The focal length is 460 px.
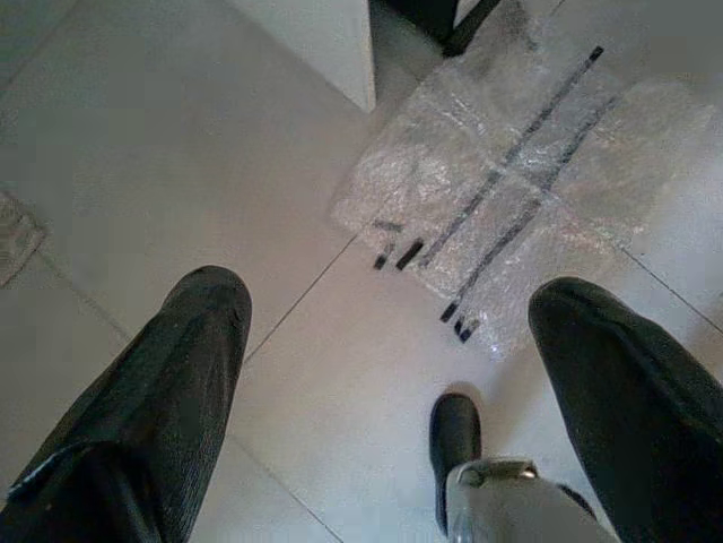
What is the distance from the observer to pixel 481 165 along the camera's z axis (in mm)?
642

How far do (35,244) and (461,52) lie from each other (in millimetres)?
728

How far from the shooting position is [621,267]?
626 mm

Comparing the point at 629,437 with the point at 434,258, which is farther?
the point at 434,258

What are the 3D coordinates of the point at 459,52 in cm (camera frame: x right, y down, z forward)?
(13.2, -30.6, 64.3)

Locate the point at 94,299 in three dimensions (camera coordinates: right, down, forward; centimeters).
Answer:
(-43.1, 4.7, 72.0)

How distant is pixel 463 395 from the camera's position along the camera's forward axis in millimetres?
640

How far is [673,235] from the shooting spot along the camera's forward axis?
624 millimetres

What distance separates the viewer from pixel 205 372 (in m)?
0.07

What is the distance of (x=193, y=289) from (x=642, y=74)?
2.435 feet

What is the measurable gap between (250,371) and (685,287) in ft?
2.05

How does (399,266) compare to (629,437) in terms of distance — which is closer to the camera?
(629,437)

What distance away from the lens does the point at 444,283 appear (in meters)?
0.64

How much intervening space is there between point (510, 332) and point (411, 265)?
163 millimetres

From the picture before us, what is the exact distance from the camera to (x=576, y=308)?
86 millimetres

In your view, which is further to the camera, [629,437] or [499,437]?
[499,437]

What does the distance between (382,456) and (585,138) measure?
1.740ft

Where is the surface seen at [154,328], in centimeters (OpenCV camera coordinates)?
(-3.4, 0.9, 7.3)

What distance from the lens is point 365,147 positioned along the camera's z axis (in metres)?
0.67

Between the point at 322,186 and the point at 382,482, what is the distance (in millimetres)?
437

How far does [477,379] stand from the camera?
2.091 ft
